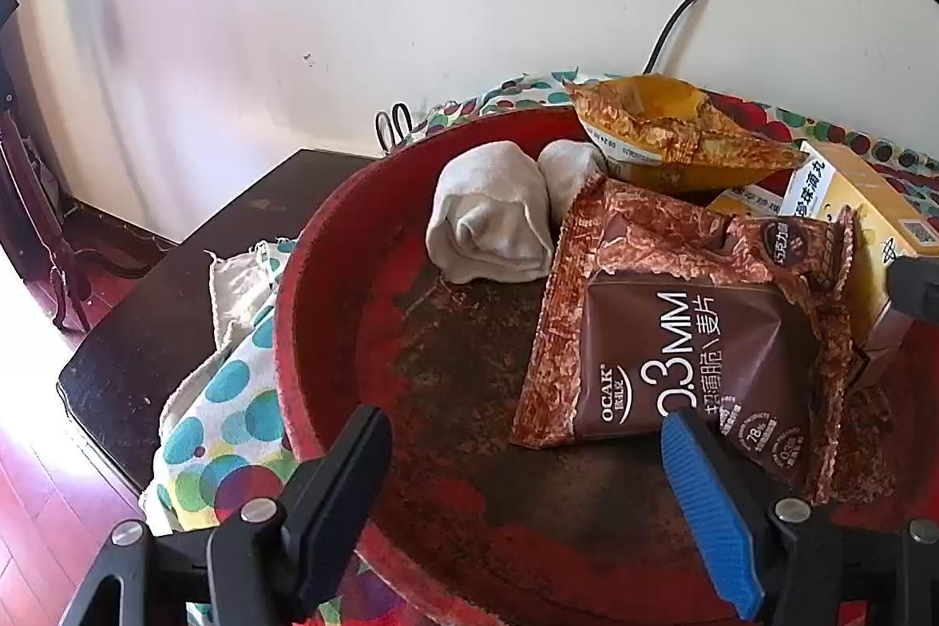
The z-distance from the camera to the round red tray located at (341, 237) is 21.5 centimetres.
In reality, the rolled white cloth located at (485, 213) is 5.3 centimetres wide.
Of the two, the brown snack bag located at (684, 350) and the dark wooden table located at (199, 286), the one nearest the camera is the brown snack bag.
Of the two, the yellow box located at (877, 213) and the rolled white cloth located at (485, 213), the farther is the rolled white cloth.
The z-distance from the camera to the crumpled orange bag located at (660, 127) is 21.4 centimetres.
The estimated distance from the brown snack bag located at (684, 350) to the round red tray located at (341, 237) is 15.6 centimetres.
